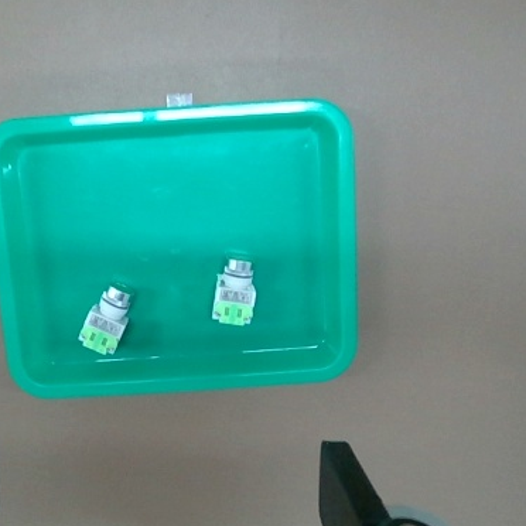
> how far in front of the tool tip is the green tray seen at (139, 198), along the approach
about 36.8 cm
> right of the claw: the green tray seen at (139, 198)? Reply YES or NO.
NO
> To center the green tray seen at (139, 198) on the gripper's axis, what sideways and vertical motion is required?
4.4 cm to the left, then 7.6 cm up
